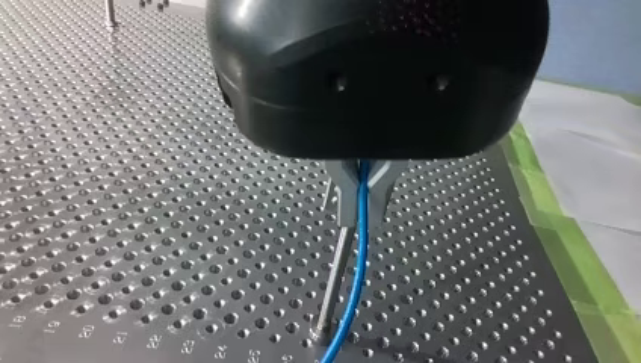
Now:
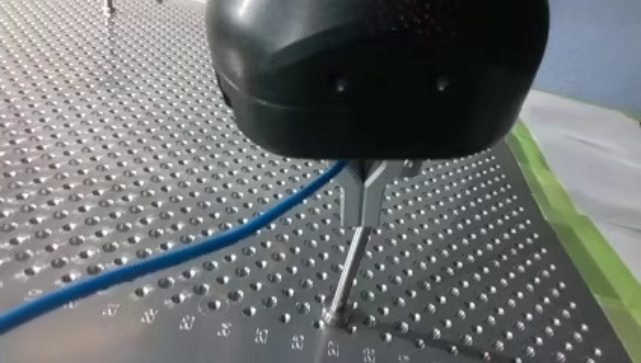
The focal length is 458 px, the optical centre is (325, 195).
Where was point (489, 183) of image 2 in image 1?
[477, 188]
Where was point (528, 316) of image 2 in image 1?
[504, 326]
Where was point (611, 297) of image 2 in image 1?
[588, 302]
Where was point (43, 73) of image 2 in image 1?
[51, 99]
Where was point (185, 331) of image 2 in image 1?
[185, 355]
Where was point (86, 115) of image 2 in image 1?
[93, 142]
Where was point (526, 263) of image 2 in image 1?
[507, 272]
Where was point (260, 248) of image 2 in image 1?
[255, 270]
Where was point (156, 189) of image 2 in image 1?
[159, 215]
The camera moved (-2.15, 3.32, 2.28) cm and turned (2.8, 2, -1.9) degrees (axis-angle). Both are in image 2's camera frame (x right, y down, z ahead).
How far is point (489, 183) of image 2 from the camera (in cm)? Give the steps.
In image 1: (477, 188)
Lens distortion: small
Corrected for the turn = (477, 188) rotated by (-2.8, -2, 1.9) degrees = (459, 215)
Shift in y = 215 − 183 = 32 px
Pixels from centre = 215 − 195 = 20 px
Depth = (focal length × move down − pixels from centre × move ahead) / shift = (458 × 3.32 − 20 × 2.28) / 32 = (1520.56 − 45.6) / 32 = 1474.96 / 32 = 46.1 cm
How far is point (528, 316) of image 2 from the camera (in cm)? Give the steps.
In image 1: (504, 326)
Lens distortion: small
Corrected for the turn = (504, 326) rotated by (-2.8, -2, 1.9) degrees = (484, 354)
Shift in x = 484 − 528 = -44 px
Pixels from centre = 484 − 325 = 159 px
Depth = (focal length × move right − pixels from centre × move ahead) / shift = (458 × (-2.15) − 159 × 2.28) / (-44) = (-984.7 − 362.52) / (-44) = -1347.22 / (-44) = 30.6 cm
